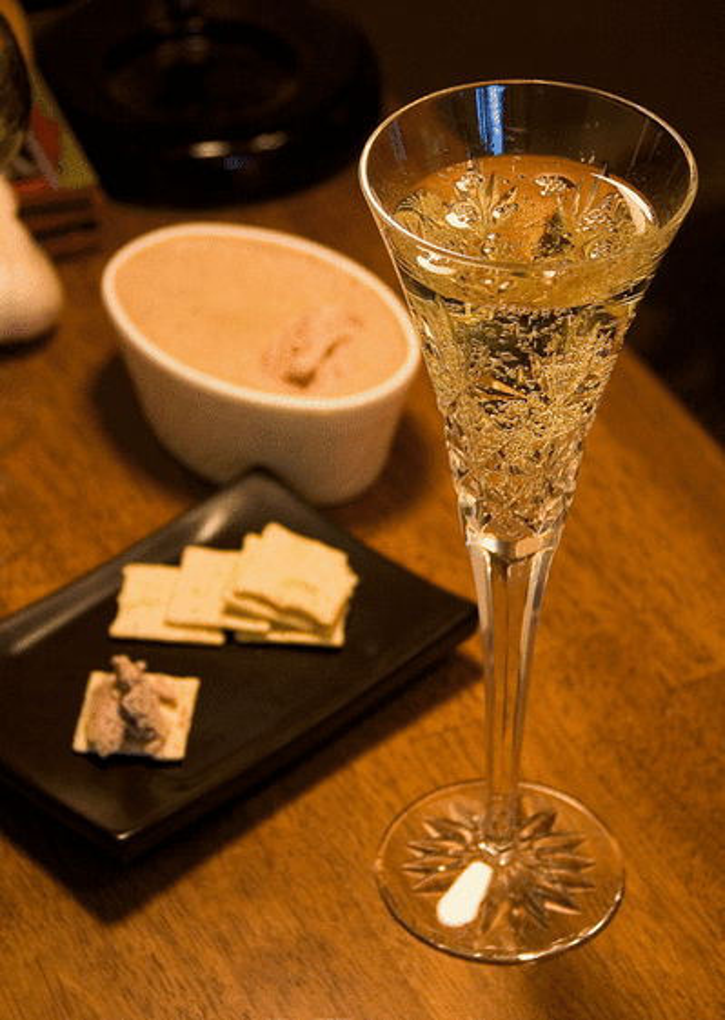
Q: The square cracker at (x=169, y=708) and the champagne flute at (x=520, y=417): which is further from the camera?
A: square cracker
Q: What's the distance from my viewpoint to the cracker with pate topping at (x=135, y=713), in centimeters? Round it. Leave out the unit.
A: 58
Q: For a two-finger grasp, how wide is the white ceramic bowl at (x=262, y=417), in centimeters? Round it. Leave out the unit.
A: 11
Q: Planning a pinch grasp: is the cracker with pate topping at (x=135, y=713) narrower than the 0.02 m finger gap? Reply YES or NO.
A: NO
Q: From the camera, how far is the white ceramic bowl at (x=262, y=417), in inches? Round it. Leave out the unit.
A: 26
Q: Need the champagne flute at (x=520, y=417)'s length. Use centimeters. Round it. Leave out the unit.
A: 22
